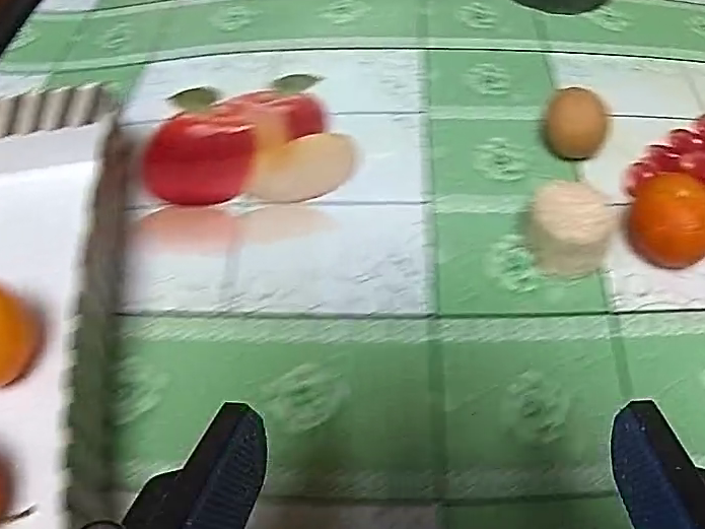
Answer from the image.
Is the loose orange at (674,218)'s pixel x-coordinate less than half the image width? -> no
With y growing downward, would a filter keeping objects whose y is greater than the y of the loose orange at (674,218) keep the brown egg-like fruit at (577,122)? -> no
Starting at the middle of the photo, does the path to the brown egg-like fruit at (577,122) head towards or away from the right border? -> towards
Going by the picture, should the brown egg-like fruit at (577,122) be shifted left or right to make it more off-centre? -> right
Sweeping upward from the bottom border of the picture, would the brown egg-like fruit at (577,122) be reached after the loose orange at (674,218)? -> yes
